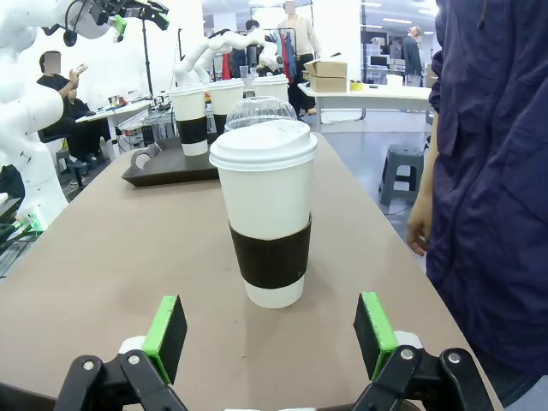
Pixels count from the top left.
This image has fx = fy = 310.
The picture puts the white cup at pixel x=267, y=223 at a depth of 246 millimeters.
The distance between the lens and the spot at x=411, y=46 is 4846 millimeters.
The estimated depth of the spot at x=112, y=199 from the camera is 561 millimeters.
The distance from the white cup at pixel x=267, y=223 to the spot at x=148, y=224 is 291 millimeters.
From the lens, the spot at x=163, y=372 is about 94 millimeters away.
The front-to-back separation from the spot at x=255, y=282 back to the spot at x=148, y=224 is 176 millimeters.
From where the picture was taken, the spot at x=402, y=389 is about 76 millimeters away.
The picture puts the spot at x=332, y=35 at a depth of 3990 millimeters.
